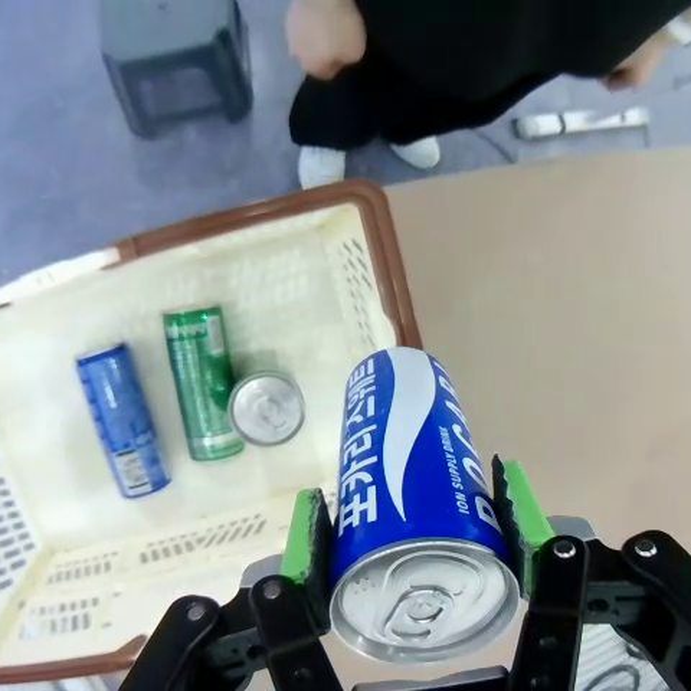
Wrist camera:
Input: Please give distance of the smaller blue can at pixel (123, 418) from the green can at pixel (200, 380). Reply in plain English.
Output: Roughly 7.6 cm in a straight line.
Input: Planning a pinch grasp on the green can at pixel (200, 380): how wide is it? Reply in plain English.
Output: 4.9 cm wide.
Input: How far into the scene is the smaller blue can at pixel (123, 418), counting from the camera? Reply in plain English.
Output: 39.5 cm from the camera.
